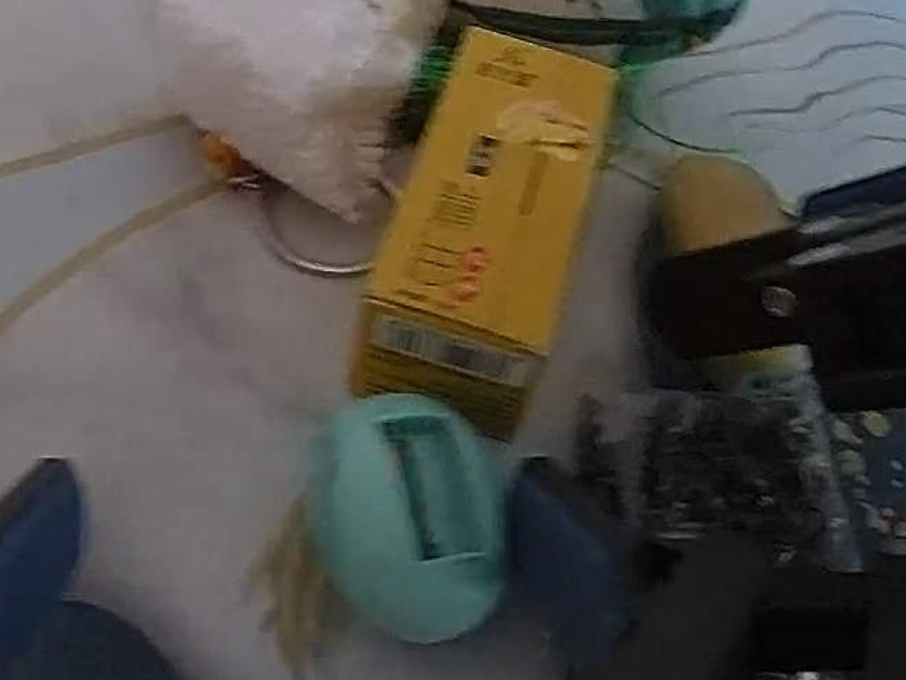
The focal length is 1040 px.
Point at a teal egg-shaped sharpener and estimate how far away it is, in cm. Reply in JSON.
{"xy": [409, 519], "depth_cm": 14.2}
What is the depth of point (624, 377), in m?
0.188
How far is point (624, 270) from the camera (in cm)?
20.5
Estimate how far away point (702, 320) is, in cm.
17.1
